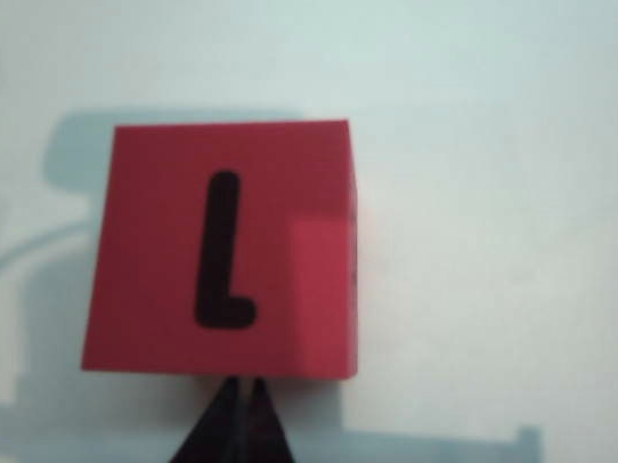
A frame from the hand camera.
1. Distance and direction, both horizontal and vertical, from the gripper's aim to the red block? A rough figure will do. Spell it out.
left: three millimetres, up: twenty-three millimetres
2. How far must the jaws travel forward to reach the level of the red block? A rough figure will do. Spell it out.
six millimetres
